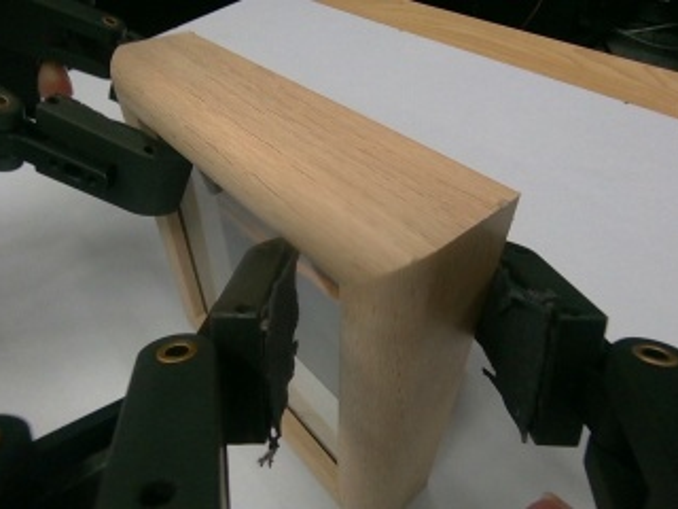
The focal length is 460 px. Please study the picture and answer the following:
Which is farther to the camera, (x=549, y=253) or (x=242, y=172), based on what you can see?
(x=549, y=253)

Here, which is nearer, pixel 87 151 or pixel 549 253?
pixel 87 151

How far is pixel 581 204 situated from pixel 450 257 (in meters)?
0.199

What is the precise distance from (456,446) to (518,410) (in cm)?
9.4

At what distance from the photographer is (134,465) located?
0.048m

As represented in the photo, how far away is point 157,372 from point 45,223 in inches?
10.53

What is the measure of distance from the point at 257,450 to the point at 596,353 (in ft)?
0.448

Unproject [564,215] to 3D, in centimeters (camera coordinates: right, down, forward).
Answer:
(11.6, -2.0, 23.5)

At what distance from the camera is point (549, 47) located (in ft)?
1.290

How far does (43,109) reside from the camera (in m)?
0.119

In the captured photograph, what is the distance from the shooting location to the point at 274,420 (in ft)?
0.243

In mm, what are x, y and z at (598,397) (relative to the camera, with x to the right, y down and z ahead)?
(40, 22, 70)

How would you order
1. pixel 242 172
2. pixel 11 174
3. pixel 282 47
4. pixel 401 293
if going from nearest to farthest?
pixel 401 293 < pixel 242 172 < pixel 11 174 < pixel 282 47

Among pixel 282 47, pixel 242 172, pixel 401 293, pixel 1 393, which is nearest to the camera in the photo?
pixel 401 293

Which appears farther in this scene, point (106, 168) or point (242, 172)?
point (106, 168)

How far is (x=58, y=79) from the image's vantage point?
0.166m

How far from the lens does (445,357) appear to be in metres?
0.092

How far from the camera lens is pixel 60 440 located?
6.1 centimetres

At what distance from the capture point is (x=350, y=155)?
8.8cm

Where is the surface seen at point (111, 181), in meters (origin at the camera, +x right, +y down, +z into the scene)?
(-0.064, -0.021, 0.129)

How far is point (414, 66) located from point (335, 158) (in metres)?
0.305

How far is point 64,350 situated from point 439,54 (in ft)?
1.085

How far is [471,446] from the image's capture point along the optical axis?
16.4 cm
